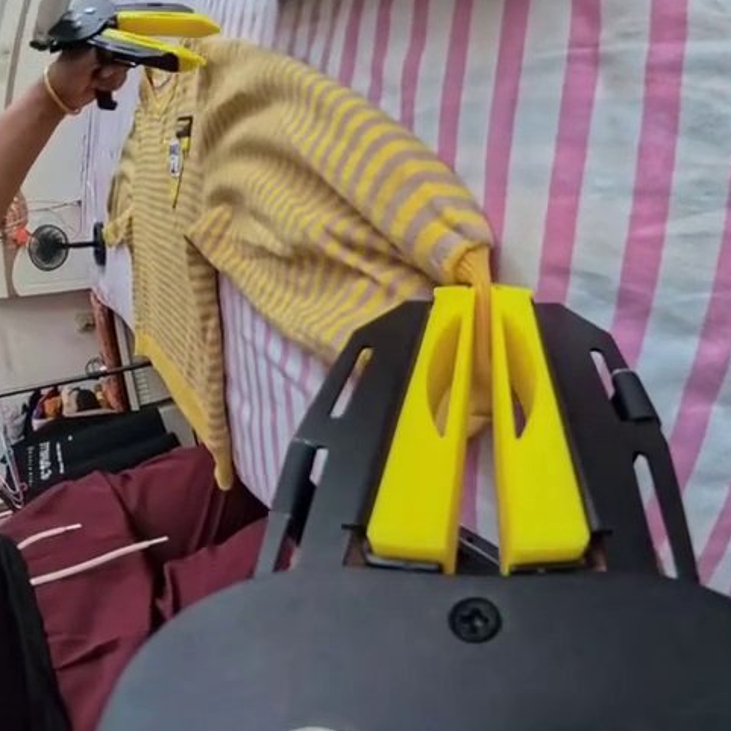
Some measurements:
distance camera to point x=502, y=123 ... 19.8 centimeters.
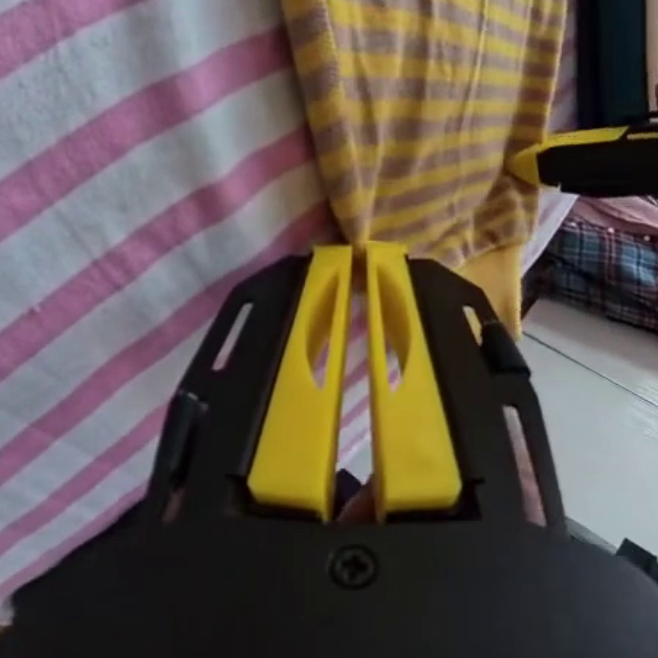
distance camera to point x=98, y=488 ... 18.7 centimeters.
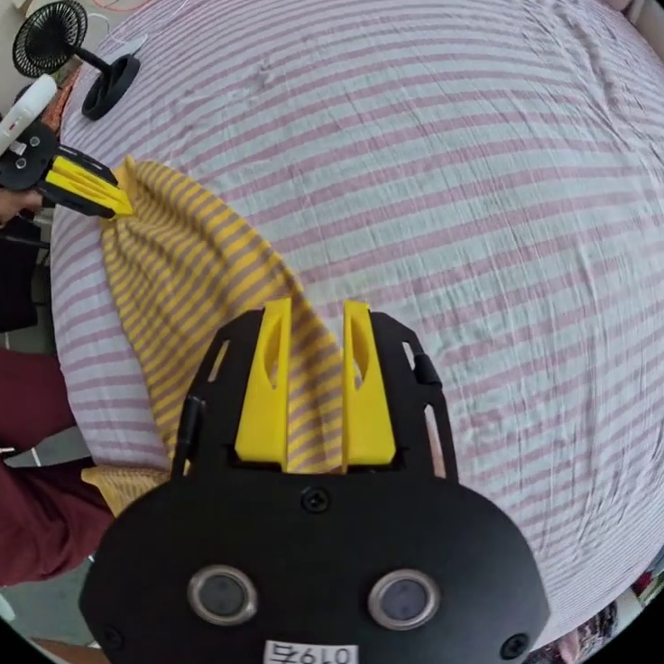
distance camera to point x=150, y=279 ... 16.1 centimeters.
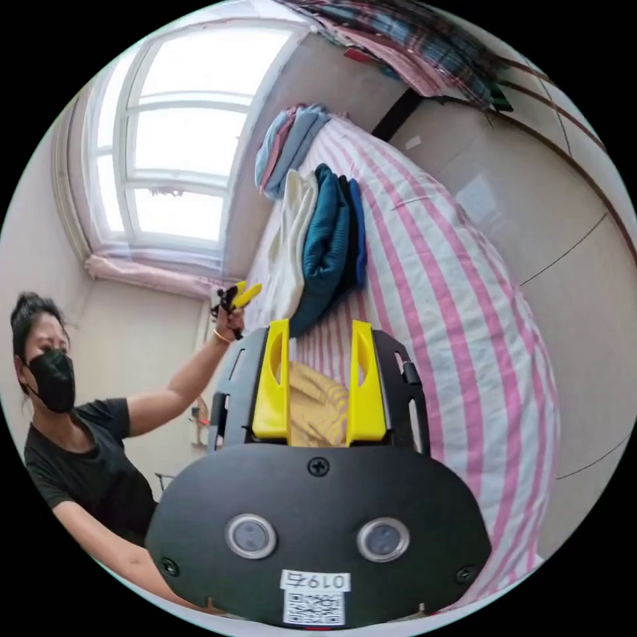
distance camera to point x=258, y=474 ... 4.1 centimeters.
